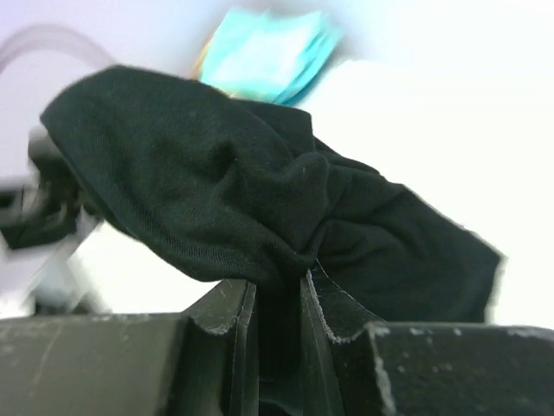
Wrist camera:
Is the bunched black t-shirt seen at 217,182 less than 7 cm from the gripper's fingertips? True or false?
true
